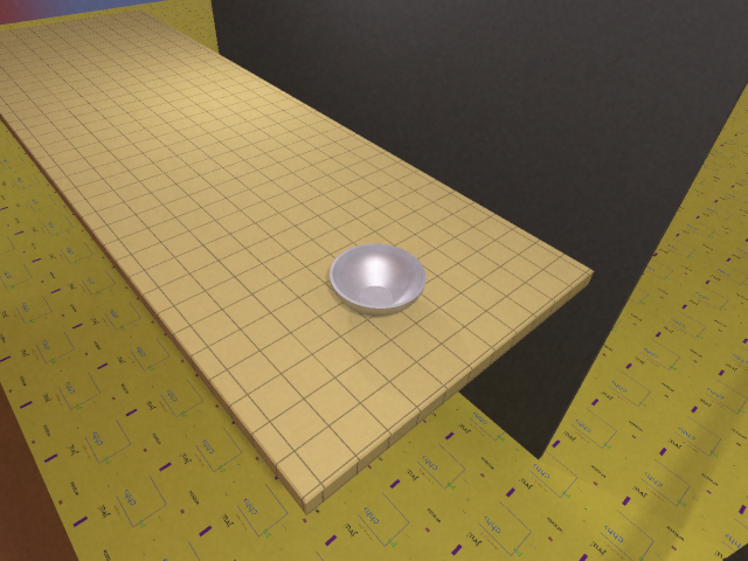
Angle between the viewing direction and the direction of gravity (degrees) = 47
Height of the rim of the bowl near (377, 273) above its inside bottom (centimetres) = 4
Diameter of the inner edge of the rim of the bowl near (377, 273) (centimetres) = 11
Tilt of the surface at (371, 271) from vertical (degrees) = 52
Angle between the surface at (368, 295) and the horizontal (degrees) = 0
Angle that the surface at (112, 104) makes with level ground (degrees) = 0
